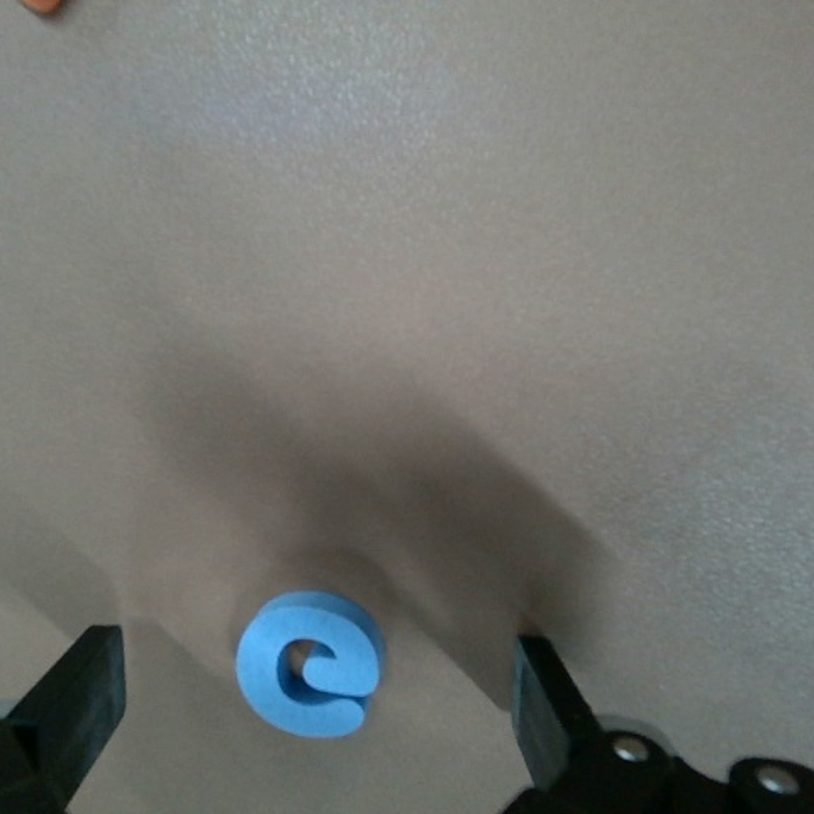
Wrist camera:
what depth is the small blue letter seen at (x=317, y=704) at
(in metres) 0.145 metres
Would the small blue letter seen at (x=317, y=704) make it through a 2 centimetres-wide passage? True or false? False
